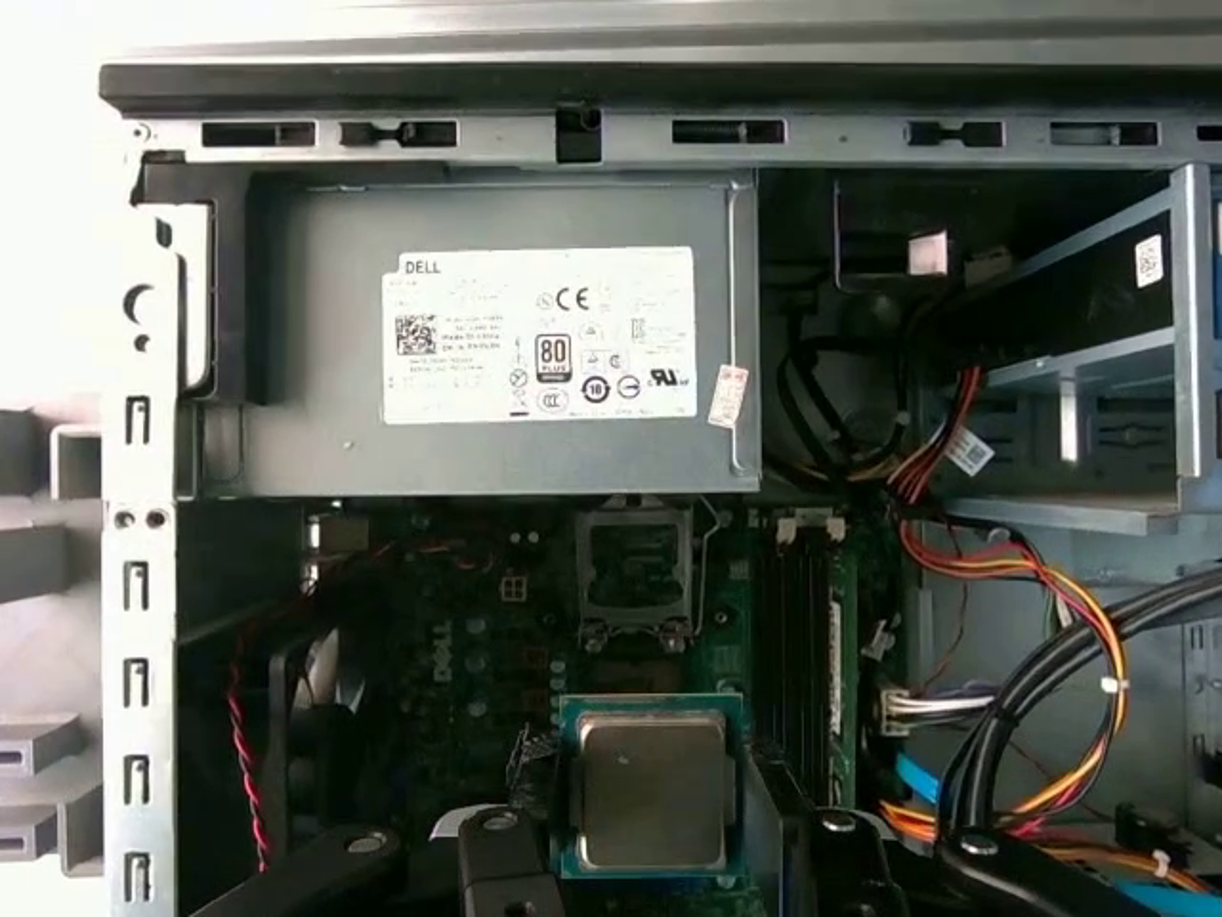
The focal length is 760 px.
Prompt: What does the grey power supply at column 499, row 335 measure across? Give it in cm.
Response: 7.8 centimeters

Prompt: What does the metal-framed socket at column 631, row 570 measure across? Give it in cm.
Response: 4.8 centimeters

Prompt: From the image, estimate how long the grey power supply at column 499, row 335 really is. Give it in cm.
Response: 12.1 centimeters

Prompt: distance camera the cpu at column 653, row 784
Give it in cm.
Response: 15.0 centimeters

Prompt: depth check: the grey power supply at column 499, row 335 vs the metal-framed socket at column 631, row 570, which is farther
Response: the metal-framed socket

